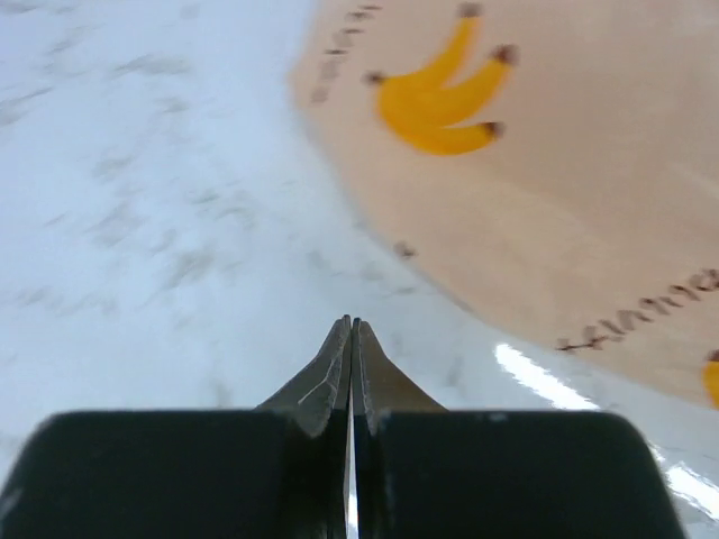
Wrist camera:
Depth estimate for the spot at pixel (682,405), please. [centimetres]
20.8 cm

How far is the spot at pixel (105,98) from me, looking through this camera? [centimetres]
32.4 cm

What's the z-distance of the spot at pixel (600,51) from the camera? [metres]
0.246 m

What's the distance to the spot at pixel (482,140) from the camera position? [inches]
9.9 in

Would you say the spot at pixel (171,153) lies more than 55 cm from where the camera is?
No

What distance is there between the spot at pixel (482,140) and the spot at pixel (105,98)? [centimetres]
27.6 cm

